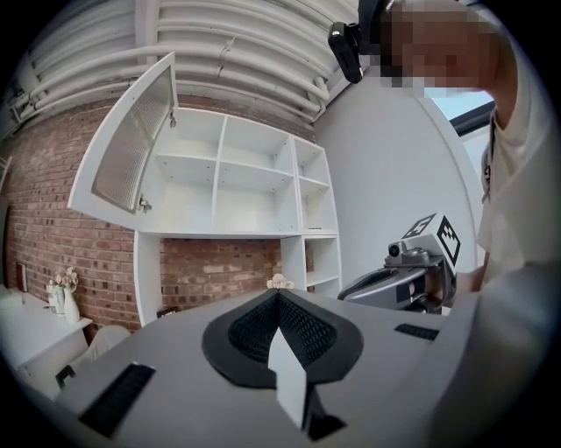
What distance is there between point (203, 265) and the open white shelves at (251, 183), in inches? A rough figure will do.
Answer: Straight line: 22 in.
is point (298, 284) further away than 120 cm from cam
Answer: nope
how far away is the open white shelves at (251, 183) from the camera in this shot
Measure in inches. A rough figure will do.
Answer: Maybe 29 in.
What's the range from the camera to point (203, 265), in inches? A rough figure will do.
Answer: It's 27 in away.
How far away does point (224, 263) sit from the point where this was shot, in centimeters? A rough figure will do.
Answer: 74 cm, roughly.
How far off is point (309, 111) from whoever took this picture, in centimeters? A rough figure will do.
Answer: It's about 114 cm away.
